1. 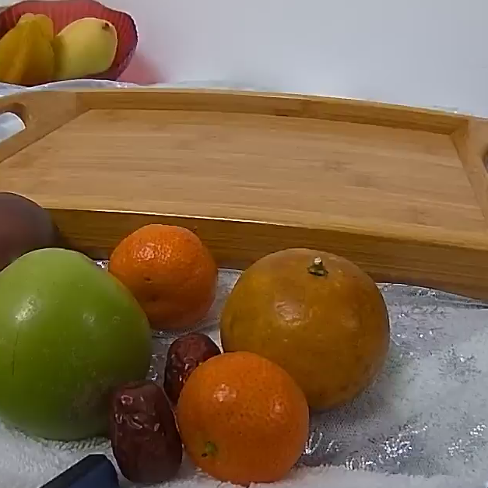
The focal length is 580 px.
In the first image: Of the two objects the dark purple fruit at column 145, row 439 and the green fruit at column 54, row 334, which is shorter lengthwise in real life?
the dark purple fruit
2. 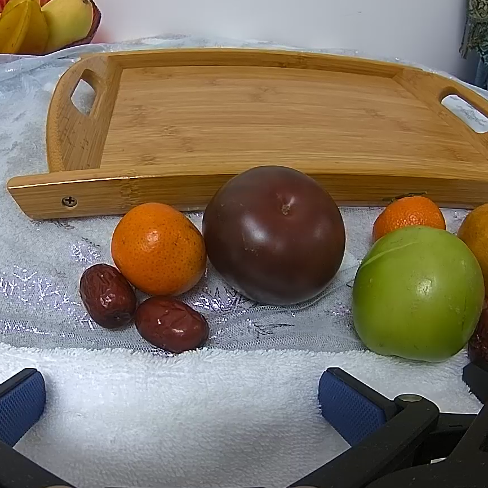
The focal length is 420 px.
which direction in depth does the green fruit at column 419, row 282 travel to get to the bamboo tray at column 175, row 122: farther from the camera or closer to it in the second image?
farther
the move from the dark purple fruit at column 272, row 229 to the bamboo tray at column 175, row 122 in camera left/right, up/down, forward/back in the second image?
left by 4.1 centimeters / up by 9.1 centimeters / forward by 12.6 centimeters
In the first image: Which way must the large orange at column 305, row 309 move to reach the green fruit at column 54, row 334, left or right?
left
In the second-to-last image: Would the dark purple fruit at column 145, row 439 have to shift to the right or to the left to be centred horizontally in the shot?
right
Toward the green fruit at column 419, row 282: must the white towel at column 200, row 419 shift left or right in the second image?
right
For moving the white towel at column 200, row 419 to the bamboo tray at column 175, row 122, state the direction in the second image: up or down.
up
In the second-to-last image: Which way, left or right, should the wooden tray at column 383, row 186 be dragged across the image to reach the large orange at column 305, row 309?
left
